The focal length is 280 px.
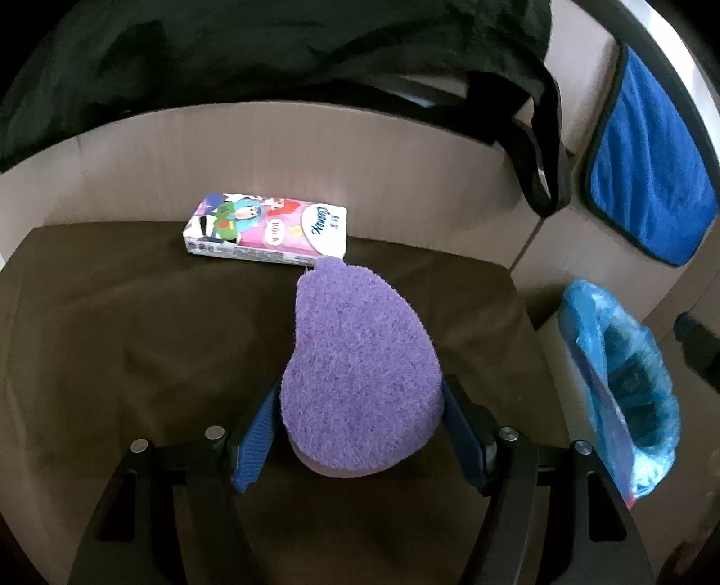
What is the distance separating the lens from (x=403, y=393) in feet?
0.326

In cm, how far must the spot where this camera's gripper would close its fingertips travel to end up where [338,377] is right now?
3.3

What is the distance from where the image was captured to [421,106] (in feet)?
0.481

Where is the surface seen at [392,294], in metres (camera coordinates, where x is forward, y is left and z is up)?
(0.130, -0.015, 0.004)

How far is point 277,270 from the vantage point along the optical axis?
17.5cm

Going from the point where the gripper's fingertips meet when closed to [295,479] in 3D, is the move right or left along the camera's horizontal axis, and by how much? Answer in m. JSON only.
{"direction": "left", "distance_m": 0.028}

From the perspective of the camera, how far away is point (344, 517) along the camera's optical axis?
91 mm

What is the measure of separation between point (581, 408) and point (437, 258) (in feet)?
0.550

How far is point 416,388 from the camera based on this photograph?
10.2 centimetres

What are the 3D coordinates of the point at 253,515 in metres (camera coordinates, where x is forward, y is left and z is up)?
(0.083, 0.045, -0.088)

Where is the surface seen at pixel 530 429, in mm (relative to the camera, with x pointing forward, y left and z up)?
(133, -104, -77)

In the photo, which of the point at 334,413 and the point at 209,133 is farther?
the point at 209,133

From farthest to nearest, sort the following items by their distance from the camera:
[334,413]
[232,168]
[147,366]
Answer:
1. [232,168]
2. [147,366]
3. [334,413]

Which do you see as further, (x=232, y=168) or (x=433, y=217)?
(x=433, y=217)

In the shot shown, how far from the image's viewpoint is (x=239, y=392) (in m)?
0.119

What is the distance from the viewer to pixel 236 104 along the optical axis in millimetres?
134

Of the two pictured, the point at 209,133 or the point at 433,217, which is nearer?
the point at 209,133

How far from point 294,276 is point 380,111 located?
0.409 ft

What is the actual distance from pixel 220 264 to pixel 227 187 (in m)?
0.065

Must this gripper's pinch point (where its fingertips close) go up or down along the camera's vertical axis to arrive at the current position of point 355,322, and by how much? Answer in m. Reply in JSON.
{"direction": "up", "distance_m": 0.027}

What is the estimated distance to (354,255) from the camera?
0.657ft

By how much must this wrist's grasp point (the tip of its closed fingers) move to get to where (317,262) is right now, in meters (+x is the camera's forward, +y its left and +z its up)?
(0.014, 0.023, 0.057)

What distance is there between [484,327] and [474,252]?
80 mm

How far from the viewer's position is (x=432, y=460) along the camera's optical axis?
11.6 cm

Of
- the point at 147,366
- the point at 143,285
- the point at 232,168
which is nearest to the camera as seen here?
the point at 147,366

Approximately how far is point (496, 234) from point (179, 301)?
244 mm

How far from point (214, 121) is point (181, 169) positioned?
1.97 inches
